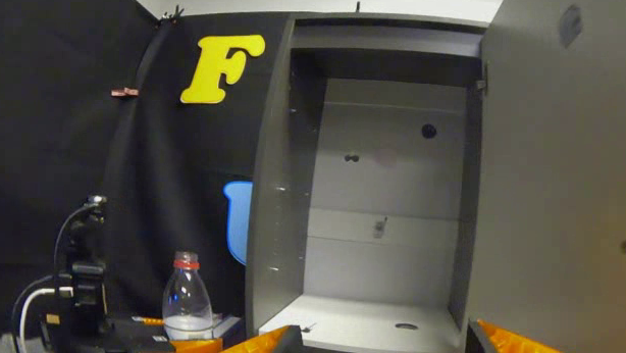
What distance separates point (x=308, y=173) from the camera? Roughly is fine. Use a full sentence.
Seen from the camera, point (x=308, y=173) lies at a depth of 29 inches.

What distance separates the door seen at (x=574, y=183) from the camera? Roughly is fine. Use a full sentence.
Seen from the camera, the door seen at (x=574, y=183) lies at a depth of 8 inches.

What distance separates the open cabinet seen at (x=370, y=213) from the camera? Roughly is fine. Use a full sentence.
Seen from the camera, the open cabinet seen at (x=370, y=213) lies at a depth of 28 inches.

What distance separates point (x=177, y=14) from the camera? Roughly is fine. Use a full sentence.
Seen from the camera, point (x=177, y=14) lies at a depth of 46 inches.

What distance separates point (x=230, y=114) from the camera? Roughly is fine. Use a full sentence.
Seen from the camera, point (x=230, y=114) lies at a depth of 41 inches.

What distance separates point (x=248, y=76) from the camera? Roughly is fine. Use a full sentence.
Seen from the camera, point (x=248, y=76) lies at a depth of 42 inches.

